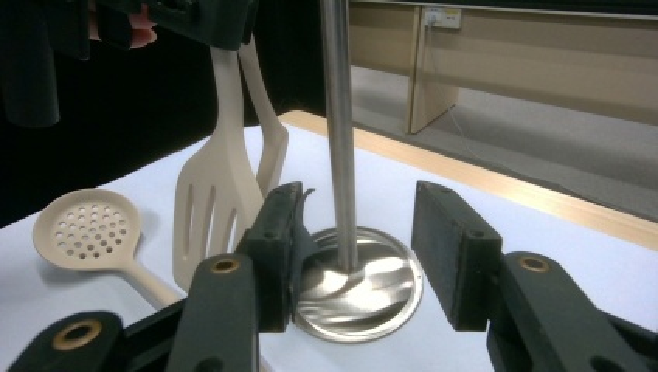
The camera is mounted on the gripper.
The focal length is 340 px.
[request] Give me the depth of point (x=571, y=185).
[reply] 1510 millimeters
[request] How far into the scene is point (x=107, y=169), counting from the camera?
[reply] 890 millimeters
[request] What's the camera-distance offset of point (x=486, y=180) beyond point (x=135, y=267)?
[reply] 139 millimeters
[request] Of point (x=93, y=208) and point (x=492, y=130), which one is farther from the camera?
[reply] point (x=492, y=130)
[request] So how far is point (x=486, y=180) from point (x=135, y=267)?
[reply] 475 millimeters
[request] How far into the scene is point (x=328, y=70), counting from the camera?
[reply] 223 millimeters
